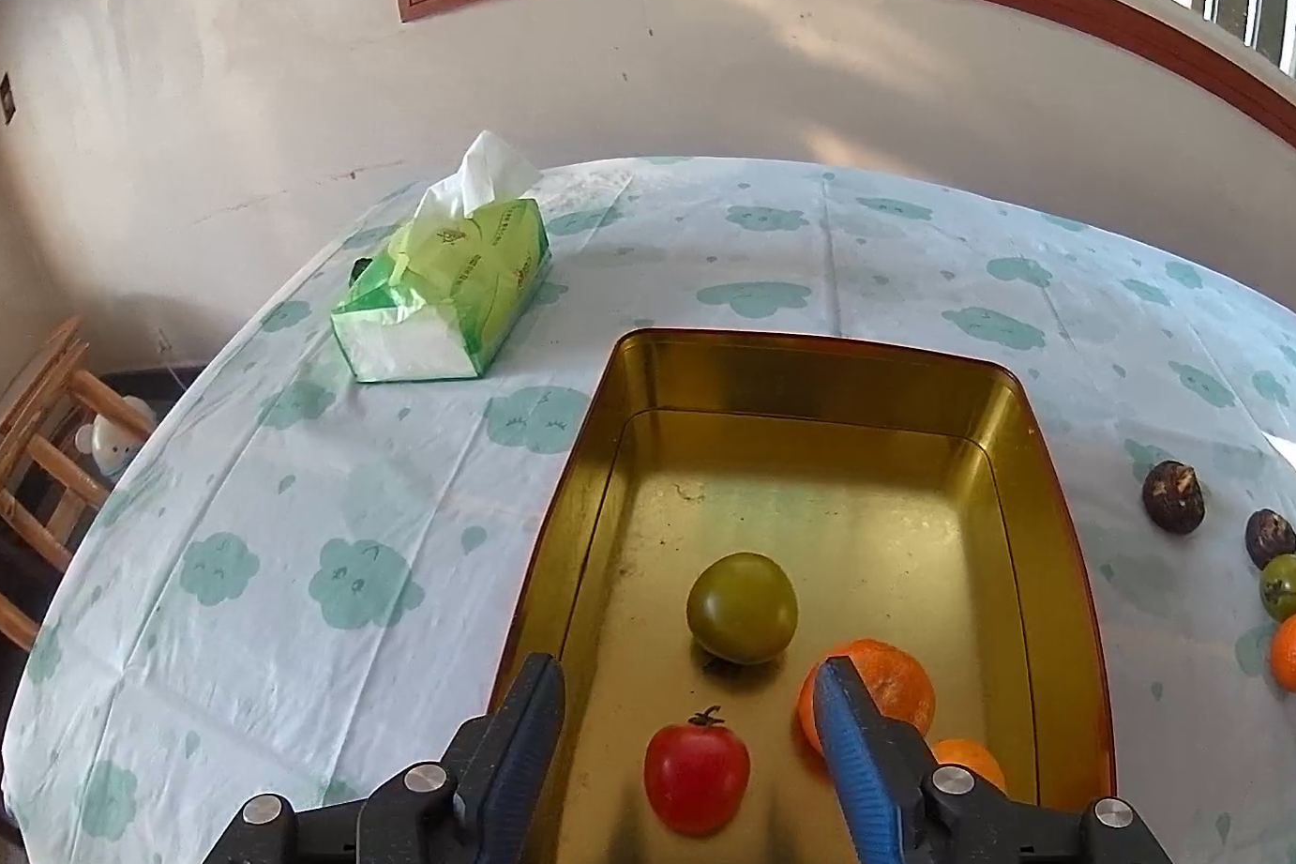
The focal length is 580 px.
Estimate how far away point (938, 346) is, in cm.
30.5
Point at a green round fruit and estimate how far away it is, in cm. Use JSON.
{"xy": [743, 607], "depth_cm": 18.1}
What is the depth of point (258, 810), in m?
0.06
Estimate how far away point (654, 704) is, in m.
0.19
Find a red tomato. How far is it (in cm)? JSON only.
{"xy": [696, 767], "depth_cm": 15.3}
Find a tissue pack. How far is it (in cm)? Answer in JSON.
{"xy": [436, 302], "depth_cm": 26.8}
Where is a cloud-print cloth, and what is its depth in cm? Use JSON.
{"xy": [285, 607], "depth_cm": 21.8}
